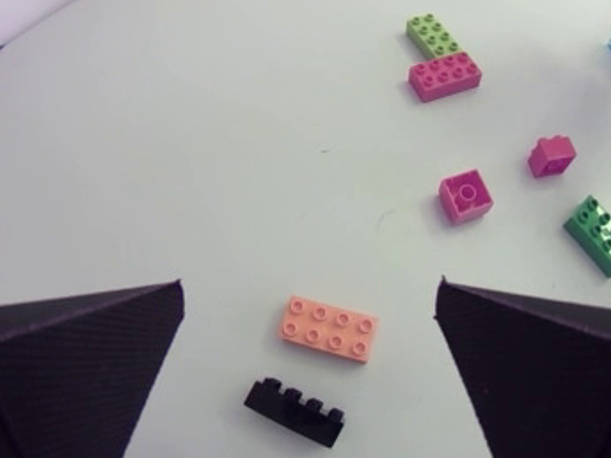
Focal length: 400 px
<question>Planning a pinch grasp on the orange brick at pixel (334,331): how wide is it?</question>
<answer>3.1 cm</answer>
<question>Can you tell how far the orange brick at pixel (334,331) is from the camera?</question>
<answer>25.6 cm</answer>
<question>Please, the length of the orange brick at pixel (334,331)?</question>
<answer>6.2 cm</answer>
